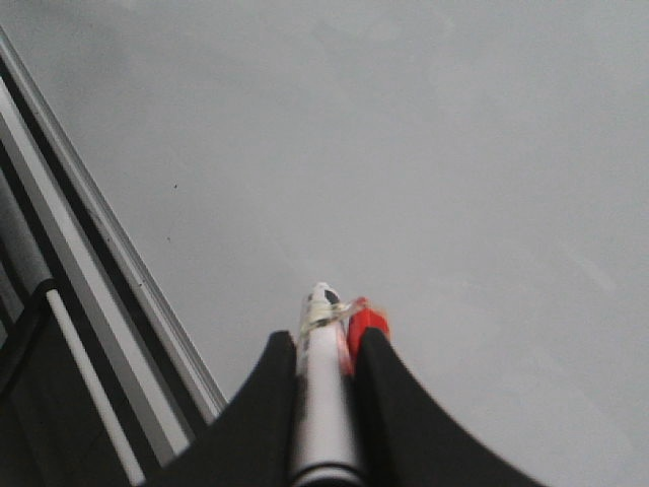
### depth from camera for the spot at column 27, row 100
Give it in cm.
Roughly 46.6 centimeters

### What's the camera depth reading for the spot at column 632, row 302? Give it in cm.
Roughly 19.2 centimeters

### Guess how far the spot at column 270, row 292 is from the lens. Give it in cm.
Roughly 28.6 centimeters

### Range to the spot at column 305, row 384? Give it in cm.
Roughly 9.5 centimeters

